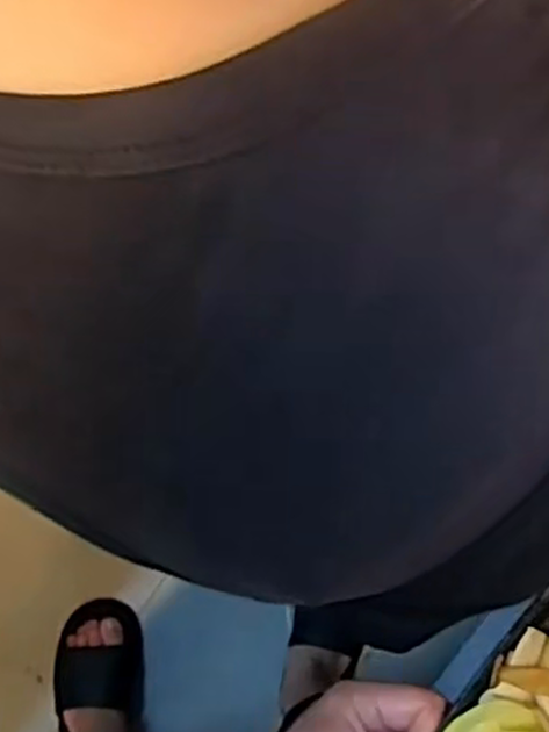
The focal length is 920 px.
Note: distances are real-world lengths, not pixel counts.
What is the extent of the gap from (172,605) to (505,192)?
1441mm

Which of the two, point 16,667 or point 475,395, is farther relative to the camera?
point 16,667

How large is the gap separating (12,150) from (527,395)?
0.111m

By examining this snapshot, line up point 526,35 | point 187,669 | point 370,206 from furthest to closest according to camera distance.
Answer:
point 187,669 → point 526,35 → point 370,206

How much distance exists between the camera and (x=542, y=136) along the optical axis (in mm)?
189

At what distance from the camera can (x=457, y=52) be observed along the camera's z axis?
0.604ft

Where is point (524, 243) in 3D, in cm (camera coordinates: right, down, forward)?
(5.0, -2.4, 18.4)

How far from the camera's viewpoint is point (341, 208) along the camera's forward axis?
6.93 inches

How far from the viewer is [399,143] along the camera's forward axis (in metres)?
0.175

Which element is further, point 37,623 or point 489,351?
point 37,623

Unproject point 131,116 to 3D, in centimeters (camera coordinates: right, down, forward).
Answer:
(-2.4, -4.2, 17.0)

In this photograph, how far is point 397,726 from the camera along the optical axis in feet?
1.483

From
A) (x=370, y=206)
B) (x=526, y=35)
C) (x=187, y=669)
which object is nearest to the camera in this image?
(x=370, y=206)

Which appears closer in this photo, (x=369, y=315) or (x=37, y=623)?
(x=369, y=315)

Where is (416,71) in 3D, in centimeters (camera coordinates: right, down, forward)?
(2.6, -5.3, 17.4)

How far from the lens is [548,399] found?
0.640 ft

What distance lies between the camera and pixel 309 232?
0.177 meters

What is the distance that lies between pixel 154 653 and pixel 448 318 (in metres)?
1.440

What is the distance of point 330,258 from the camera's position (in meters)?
0.180

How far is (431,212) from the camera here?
18.0 centimetres

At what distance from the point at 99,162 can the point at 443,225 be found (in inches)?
2.53

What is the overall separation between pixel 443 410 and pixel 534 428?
2.2 cm
